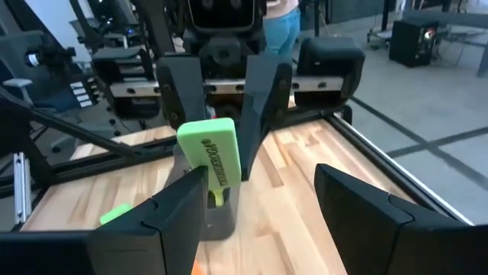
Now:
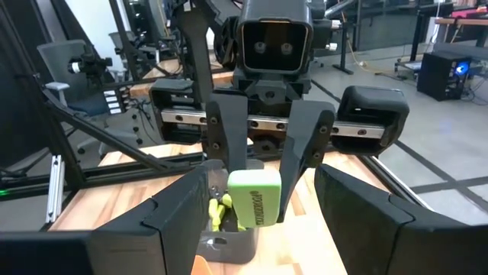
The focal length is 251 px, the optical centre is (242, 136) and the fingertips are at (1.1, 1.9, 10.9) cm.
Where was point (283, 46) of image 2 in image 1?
[232, 0]
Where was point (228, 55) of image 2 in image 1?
[181, 21]
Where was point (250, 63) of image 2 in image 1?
[199, 23]
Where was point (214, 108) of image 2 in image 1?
[166, 74]
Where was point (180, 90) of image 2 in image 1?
[127, 59]
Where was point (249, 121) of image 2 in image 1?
[207, 85]
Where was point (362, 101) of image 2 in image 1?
[317, 51]
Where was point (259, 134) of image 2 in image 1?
[220, 100]
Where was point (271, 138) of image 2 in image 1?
[233, 103]
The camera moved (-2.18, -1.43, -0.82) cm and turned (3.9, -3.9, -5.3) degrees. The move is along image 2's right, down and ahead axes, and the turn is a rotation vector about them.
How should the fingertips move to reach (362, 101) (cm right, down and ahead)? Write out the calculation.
Same point in image 1: (317, 51)
Lens distortion: small
Corrected for the turn = (317, 51) rotated by (-3.9, 3.9, 5.3) degrees = (341, 76)
Disparity in y = 76 - 101 = -25 px
Pixels from centre = 76 - 136 = -60 px
Depth = (focal length · move down - pixels from centre · move ahead) / disparity = (251 · (-1.43) - (-60) · (-0.82)) / (-25) = (-358.93 - 49.2) / (-25) = -408.13 / (-25) = 16.3 cm
Right of the camera = (x - centre x) · depth / focal length = (362 - 242) · 16.3 / 251 = 7.8 cm
Down from the camera = (y - centre y) · depth / focal length = (101 - 136) · 16.3 / 251 = -2.3 cm
Offset = (right, down, depth) - fingertips = (7.8, -2.3, 16.3) - (1.1, 1.9, 10.9) = (6.7, -4.2, 5.4) cm
Between the fingers? no
